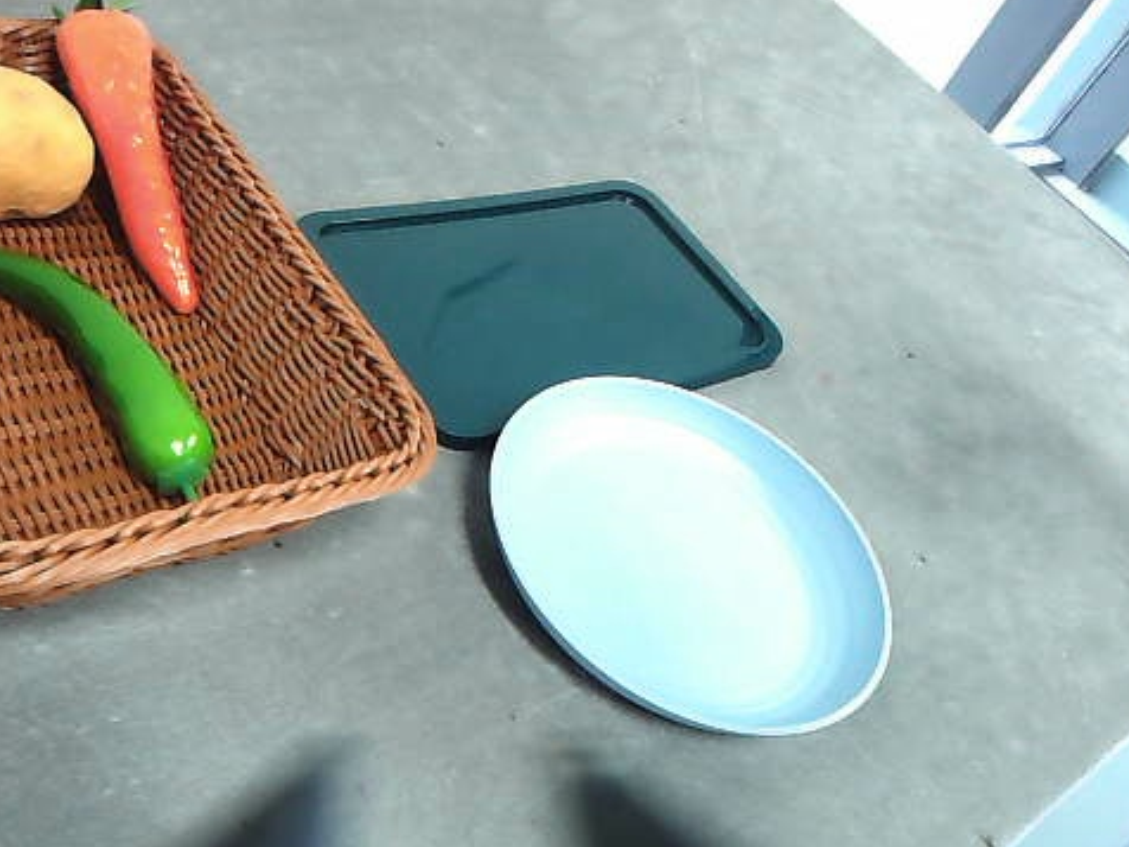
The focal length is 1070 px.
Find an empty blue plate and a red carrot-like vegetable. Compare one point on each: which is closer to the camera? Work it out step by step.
Empty blue plate: pixel (686, 553), depth ≈ 51.5 cm
Red carrot-like vegetable: pixel (131, 148), depth ≈ 46.7 cm
Comparison: 46.7 < 51.5
Answer: red carrot-like vegetable
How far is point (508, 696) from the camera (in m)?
0.430
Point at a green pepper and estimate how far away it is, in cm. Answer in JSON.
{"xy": [84, 347], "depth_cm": 41.6}
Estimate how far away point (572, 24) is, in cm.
82.7
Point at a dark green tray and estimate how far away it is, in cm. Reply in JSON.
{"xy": [544, 293], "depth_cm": 60.0}
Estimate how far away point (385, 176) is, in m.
0.622
